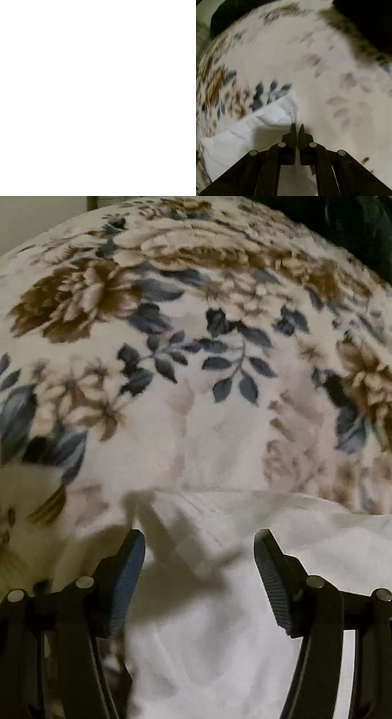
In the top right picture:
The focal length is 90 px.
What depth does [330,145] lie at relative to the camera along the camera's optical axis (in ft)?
0.336

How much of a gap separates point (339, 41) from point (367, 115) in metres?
0.139

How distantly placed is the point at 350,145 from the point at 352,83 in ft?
0.286

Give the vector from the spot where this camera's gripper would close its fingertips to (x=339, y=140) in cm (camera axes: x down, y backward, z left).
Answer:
(1.2, 2.6, -5.4)

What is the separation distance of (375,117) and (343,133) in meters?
0.056

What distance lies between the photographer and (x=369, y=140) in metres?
0.088

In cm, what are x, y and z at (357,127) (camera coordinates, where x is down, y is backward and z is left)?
(3.8, -9.9, -8.5)

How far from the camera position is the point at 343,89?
11.7 cm

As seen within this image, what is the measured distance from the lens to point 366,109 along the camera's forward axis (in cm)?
10.1

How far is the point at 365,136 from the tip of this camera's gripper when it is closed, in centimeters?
10.0

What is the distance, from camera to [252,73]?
0.174 meters

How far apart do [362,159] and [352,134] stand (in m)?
0.047

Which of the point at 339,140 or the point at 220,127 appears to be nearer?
the point at 339,140

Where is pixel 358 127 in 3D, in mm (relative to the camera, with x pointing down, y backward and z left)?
(40, -98, -87)

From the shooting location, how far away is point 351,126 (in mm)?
102

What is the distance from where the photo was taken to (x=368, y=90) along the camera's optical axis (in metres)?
0.107

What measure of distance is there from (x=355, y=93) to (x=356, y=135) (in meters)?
0.059

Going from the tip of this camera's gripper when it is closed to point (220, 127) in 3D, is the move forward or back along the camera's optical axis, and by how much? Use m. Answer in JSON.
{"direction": "forward", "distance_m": 0.041}

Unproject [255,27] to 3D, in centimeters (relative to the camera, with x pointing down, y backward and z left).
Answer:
(-26.2, -25.0, 14.3)

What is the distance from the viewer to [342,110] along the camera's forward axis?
0.110 meters

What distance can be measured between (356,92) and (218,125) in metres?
0.298

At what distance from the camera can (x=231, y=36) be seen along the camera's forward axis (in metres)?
0.321
